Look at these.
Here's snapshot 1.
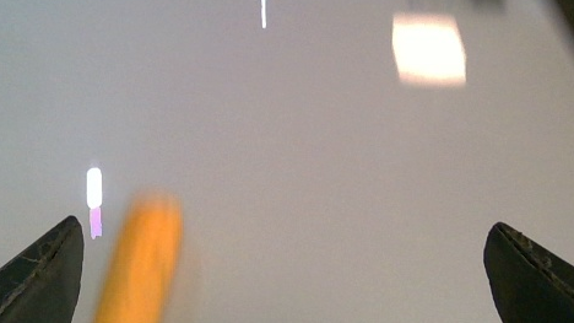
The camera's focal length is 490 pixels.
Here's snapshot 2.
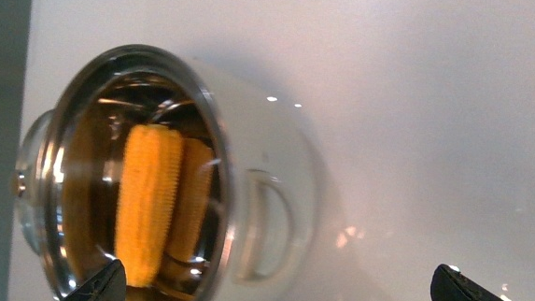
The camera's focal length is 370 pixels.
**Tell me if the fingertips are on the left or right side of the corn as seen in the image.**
Right

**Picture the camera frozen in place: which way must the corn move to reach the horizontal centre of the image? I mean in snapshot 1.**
Right

